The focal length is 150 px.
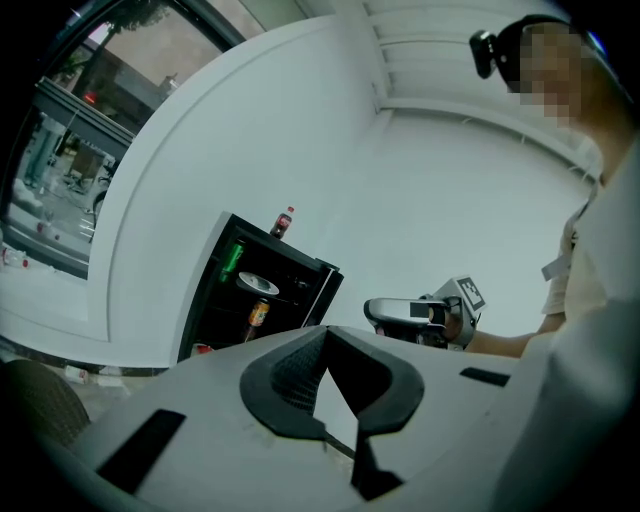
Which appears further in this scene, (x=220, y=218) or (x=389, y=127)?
(x=389, y=127)

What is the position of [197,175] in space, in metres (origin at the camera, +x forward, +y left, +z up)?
(0.416, 0.446, 0.284)

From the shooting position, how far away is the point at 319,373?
3.69 inches

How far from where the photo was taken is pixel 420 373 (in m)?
0.047

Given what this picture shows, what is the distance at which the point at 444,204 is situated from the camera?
0.744 metres

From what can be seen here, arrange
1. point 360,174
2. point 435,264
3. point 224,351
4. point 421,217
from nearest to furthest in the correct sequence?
point 224,351 → point 435,264 → point 421,217 → point 360,174

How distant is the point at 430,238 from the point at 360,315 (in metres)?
0.581

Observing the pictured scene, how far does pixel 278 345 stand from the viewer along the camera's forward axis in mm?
76

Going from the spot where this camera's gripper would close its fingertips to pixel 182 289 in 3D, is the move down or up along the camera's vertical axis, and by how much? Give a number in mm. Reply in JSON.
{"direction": "down", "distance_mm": 89}

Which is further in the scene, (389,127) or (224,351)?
(389,127)

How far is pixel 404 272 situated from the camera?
0.751m

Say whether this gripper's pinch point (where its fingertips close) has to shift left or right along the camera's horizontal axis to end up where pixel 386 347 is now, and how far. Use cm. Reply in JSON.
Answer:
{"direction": "right", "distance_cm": 2.7}

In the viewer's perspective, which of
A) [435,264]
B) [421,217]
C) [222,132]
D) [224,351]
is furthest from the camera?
[421,217]

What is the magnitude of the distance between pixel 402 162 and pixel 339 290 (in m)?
1.014

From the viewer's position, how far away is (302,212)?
854mm

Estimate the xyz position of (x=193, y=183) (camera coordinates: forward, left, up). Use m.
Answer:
(0.416, 0.459, 0.254)

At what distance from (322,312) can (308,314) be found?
51 millimetres

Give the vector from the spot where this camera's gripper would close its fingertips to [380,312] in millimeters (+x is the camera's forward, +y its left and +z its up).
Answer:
(61, -64, -18)

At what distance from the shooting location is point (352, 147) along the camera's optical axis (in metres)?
1.018

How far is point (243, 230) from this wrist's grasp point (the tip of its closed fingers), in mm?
301

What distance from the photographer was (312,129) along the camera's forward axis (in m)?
0.700

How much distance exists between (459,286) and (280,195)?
2.479 feet

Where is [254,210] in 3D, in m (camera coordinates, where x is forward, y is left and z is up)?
(0.636, 0.303, 0.198)

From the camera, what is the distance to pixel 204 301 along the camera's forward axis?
0.961ft

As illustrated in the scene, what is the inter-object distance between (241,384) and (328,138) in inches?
43.12

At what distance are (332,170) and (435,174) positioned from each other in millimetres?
709

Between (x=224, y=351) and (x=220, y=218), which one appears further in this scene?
(x=220, y=218)
